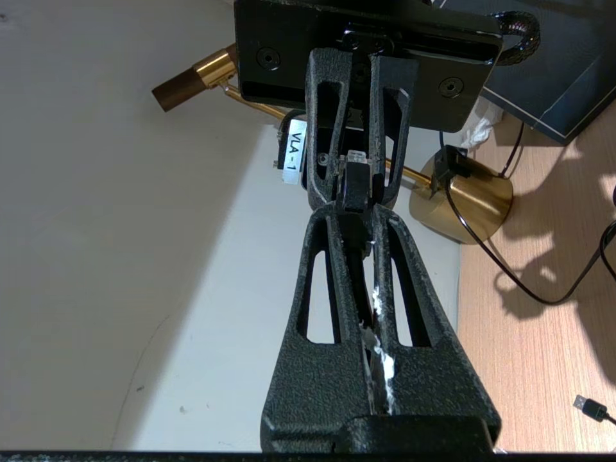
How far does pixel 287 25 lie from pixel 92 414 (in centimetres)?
40.9

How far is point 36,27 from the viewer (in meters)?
0.568

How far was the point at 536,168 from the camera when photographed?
0.575 m

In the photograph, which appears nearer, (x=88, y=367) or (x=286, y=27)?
(x=286, y=27)

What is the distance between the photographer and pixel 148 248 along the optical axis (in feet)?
1.643

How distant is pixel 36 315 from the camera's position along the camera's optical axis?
1.404 feet

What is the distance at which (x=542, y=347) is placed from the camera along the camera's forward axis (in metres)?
0.455

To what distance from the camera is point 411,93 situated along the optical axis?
0.158 meters

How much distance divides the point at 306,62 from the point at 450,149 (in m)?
0.467

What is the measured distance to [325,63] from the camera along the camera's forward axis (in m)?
0.161

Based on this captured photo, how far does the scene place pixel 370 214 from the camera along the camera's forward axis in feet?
0.386

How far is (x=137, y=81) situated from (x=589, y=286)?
0.631m

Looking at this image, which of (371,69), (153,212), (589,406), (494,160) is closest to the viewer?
(371,69)

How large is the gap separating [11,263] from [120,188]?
0.142 meters

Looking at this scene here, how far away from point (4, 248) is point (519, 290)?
603mm

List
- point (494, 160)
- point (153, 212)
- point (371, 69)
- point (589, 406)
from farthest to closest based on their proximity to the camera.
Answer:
point (494, 160) → point (153, 212) → point (589, 406) → point (371, 69)

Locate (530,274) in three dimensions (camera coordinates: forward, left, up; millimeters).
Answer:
(512, -283, -56)

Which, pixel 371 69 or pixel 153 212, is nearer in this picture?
pixel 371 69

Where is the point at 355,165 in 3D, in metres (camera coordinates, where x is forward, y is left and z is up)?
(0.125, -0.015, 0.020)

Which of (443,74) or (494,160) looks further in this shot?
(494,160)

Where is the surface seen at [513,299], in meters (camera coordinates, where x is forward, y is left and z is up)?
(0.525, -0.266, -0.089)

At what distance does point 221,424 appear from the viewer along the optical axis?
0.442 metres

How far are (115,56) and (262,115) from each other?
222 millimetres
